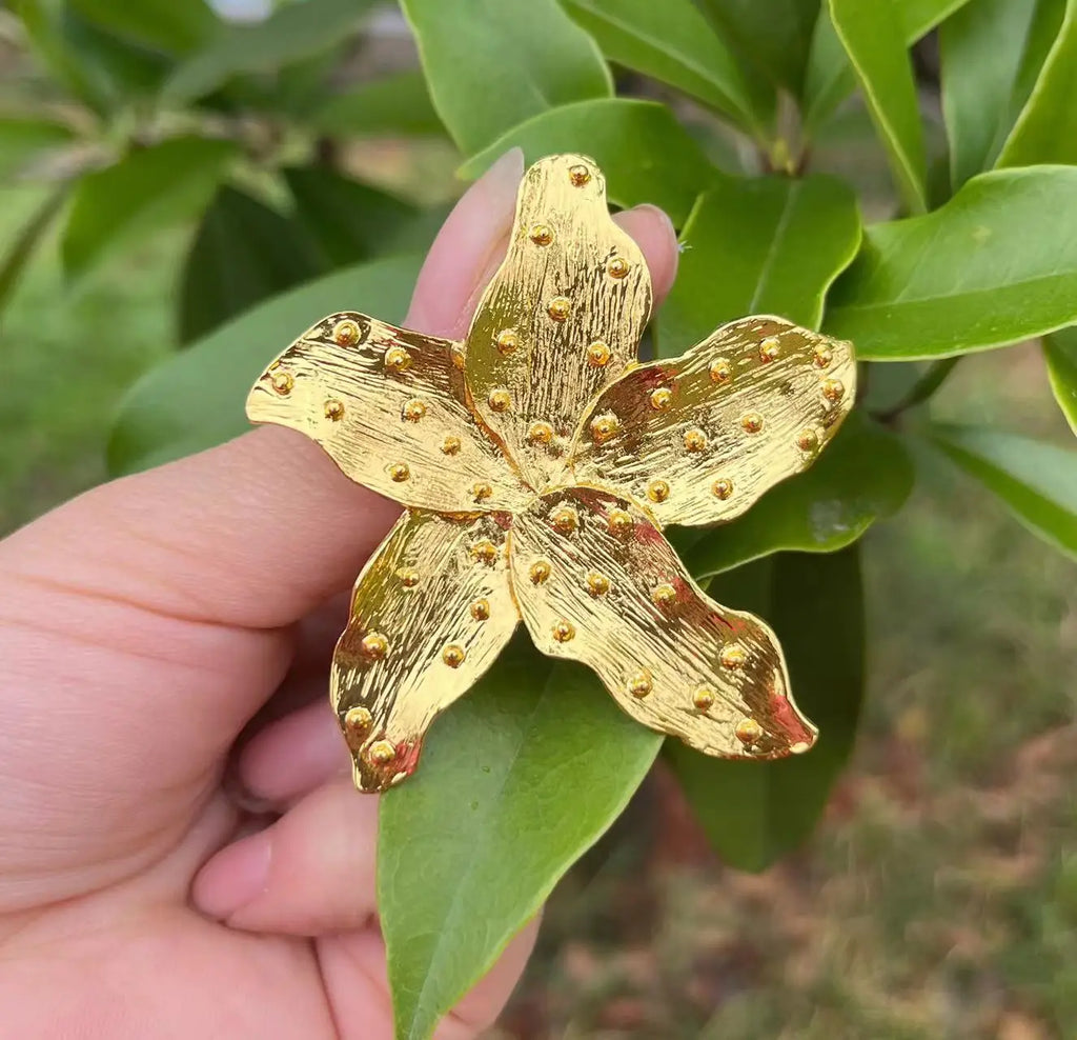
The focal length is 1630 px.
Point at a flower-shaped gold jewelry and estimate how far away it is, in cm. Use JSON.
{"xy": [556, 487], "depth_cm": 17.7}
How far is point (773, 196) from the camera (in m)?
0.199
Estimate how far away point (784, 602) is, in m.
0.238
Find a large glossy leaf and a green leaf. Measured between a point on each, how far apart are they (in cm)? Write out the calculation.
Large glossy leaf: at (494, 821), depth: about 17.1 cm
Green leaf: at (817, 687), depth: about 23.9 cm
Offset in the image plane: about 4.6 cm
Depth offset = 23.9 - 17.1 = 6.8 cm
Distance = sqrt(offset in the image plane^2 + depth offset^2) = sqrt(4.6^2 + 6.8^2) = 8.2 cm
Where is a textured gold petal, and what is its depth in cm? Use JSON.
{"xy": [556, 314], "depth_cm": 17.3}
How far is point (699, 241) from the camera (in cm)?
18.8
